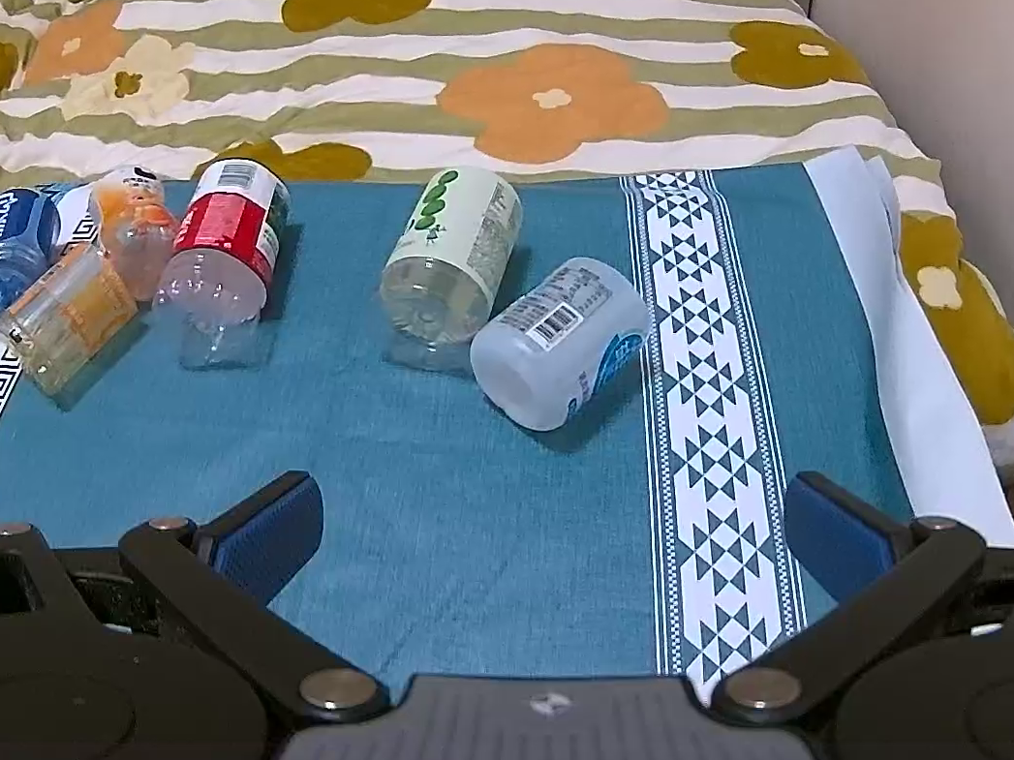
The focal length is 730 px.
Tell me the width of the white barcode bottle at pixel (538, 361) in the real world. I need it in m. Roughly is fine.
0.06 m.
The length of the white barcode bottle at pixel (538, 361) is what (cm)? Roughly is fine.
9 cm.
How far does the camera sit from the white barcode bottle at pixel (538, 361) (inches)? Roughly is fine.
13 in.
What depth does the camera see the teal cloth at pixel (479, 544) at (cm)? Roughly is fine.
31 cm.
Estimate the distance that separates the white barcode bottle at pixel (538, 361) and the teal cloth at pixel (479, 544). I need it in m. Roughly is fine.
0.09 m.
